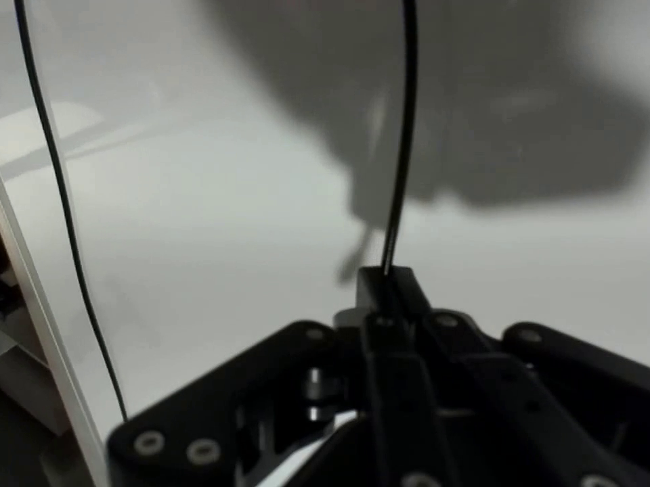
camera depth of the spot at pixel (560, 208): 17 cm
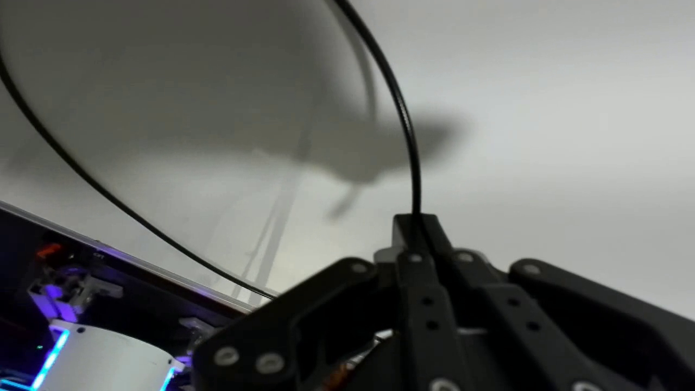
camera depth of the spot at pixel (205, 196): 27 cm
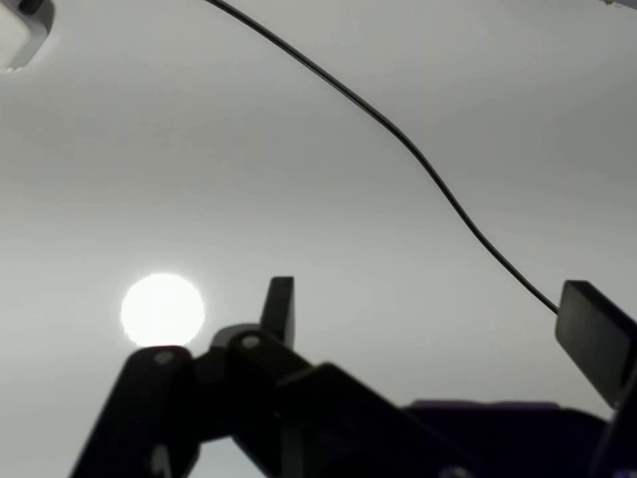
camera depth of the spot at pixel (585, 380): 49 cm
